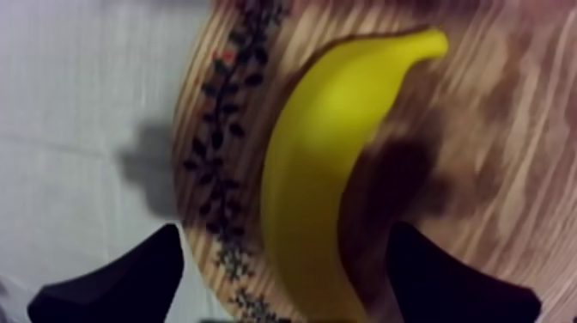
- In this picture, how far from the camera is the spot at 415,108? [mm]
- 135 millimeters
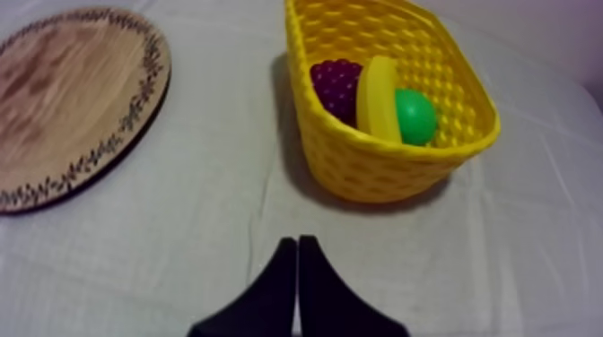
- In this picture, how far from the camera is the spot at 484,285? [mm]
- 299 millimeters
